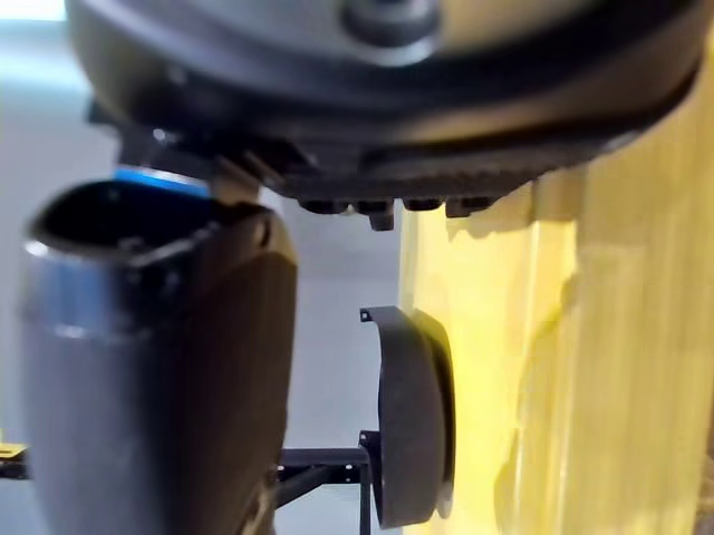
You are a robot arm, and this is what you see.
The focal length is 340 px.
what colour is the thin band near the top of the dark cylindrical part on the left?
Blue

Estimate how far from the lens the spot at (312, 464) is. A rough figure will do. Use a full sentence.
The depth of the spot at (312, 464) is 570 millimeters.

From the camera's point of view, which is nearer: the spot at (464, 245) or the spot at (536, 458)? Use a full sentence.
Comparing how far the spot at (464, 245) and the spot at (536, 458) are from the camera, the nearer is the spot at (536, 458).

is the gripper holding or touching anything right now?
Nothing visible in its grip

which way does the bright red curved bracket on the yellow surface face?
It's dark grey/black, not red

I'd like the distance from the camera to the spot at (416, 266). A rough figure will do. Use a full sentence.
The camera depth at the spot at (416, 266) is 220 millimeters.

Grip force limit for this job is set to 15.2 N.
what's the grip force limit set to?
15.2 N

